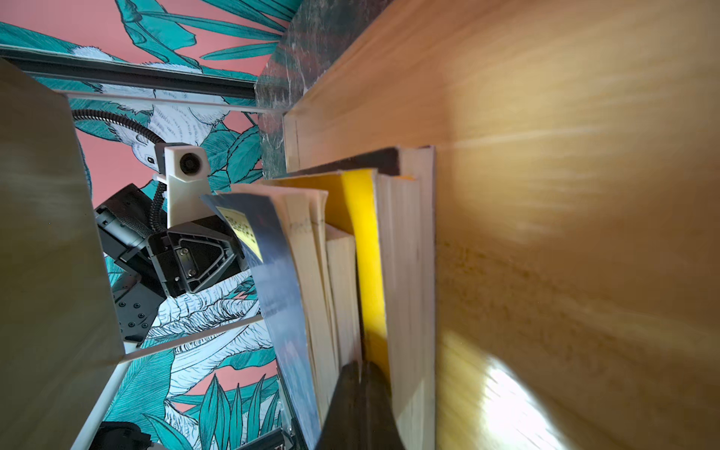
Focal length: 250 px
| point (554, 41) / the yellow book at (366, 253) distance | 6.7 cm. |
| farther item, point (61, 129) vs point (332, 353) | Point (61, 129). |
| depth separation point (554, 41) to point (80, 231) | 13.3 cm. |
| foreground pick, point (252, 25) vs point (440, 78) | Point (440, 78). |
